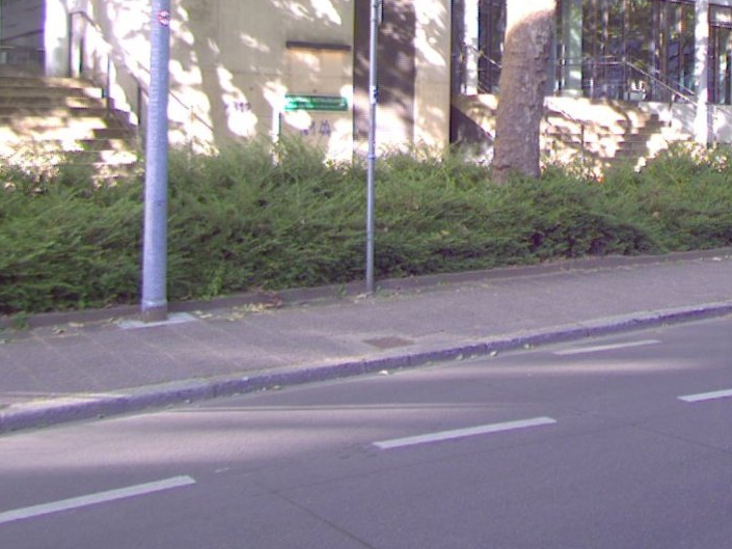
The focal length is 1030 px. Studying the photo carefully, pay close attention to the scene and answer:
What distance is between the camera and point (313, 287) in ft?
30.6

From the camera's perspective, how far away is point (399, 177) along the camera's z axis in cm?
1103

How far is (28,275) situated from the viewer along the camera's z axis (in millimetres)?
8223

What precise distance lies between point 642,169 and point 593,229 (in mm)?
2885

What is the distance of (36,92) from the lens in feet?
53.0

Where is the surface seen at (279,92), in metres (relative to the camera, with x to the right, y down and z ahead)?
(-1.46, -3.00, 17.78)

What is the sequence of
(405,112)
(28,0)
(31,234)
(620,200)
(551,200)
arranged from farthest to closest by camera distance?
(28,0) > (405,112) > (620,200) > (551,200) > (31,234)

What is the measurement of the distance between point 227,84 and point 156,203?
8.25 meters

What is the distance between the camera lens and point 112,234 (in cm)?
882

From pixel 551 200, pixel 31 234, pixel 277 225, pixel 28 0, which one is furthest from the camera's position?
pixel 28 0

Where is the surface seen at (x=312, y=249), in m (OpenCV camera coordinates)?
(-0.46, -0.22, 9.37)

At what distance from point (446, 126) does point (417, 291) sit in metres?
10.9

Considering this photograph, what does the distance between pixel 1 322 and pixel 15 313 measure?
11 centimetres

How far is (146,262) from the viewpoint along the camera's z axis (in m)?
8.37

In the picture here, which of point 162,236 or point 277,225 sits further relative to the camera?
point 277,225

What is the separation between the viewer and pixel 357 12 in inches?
725

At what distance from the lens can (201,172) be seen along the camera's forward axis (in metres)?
10.3

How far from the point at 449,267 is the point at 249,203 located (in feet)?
6.57

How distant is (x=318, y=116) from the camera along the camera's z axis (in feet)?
59.8

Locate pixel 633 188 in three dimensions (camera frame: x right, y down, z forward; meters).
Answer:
(3.43, -1.04, 12.91)

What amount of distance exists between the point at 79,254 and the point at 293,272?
1.79 metres

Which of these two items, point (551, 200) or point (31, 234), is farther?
point (551, 200)

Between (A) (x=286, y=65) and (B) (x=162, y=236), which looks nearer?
(B) (x=162, y=236)
